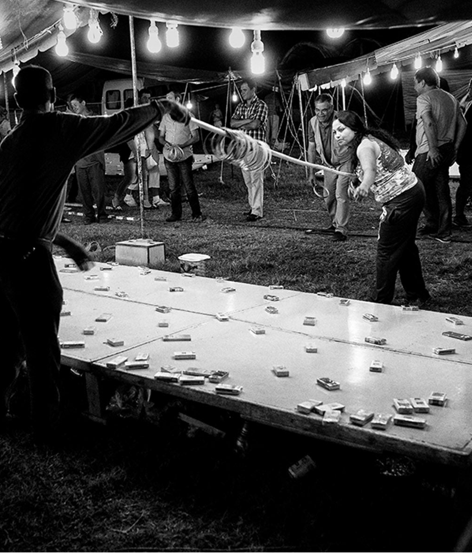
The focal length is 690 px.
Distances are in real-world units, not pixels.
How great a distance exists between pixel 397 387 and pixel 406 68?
760 centimetres

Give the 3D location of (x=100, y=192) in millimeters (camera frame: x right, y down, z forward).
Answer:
(-1638, -1052, 8248)

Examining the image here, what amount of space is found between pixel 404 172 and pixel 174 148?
424 centimetres

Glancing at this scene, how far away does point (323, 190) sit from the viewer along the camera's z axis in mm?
9024

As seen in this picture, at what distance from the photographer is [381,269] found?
430 cm

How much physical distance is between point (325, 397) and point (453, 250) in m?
4.02

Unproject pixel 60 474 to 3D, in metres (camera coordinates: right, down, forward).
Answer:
(-0.72, 0.80, 2.82)

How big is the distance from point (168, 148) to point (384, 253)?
14.4 feet

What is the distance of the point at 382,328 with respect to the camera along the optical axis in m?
3.48

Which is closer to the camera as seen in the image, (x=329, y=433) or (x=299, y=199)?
(x=329, y=433)

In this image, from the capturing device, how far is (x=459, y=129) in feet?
21.9

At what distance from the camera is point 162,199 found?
10230mm

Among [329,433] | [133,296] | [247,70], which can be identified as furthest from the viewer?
[247,70]

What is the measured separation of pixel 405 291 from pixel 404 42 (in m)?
3.80

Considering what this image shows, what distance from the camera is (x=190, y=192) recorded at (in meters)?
8.29

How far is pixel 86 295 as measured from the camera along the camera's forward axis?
4191 mm

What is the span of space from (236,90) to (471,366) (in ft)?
25.9

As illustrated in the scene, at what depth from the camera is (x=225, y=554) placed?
2426mm

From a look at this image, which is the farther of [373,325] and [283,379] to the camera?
[373,325]

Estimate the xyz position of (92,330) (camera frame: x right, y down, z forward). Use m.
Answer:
(-0.72, 0.26, 3.45)

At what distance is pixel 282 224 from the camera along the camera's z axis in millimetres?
8009

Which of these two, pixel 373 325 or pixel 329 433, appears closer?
pixel 329 433

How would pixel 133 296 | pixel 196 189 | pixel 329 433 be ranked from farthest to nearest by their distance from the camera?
pixel 196 189 → pixel 133 296 → pixel 329 433
